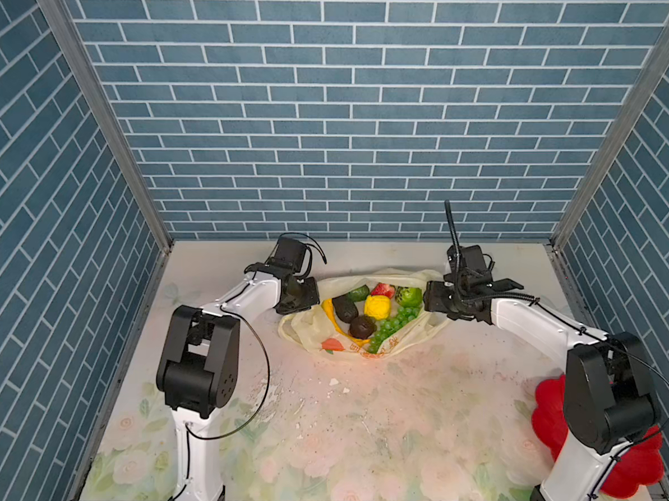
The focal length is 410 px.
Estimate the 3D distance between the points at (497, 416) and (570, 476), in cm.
30.9
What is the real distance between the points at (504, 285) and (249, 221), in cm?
77.6
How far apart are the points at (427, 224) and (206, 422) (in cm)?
85.9
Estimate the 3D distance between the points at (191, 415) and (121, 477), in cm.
39.7
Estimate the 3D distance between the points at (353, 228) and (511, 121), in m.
0.505
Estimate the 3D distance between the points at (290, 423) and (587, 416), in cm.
58.7
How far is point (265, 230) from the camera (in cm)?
124.8
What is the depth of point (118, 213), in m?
1.025
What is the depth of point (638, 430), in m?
0.511
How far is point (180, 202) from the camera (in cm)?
116.3
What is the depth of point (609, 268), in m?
1.050
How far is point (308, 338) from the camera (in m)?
0.982
